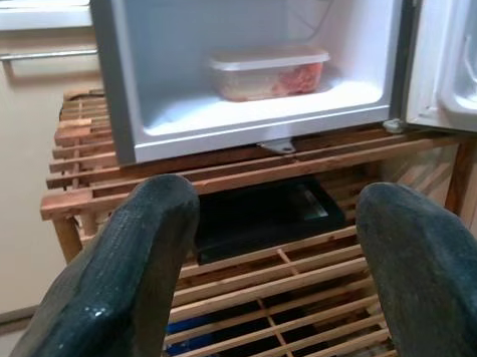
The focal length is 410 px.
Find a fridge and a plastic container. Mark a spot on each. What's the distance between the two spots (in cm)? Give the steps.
Fridge: pixel (433, 12), depth ≈ 47.2 cm
Plastic container: pixel (265, 72), depth ≈ 58.8 cm
Difference across the image ≈ 19.7 cm
Depth difference = 58.8 - 47.2 = 11.6 cm
Distance = √(difference across the image² + depth difference²) = √(19.7² + 11.6²) = 22.9 cm
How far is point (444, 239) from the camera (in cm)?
6.8
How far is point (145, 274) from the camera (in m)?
0.064
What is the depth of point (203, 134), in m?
0.507
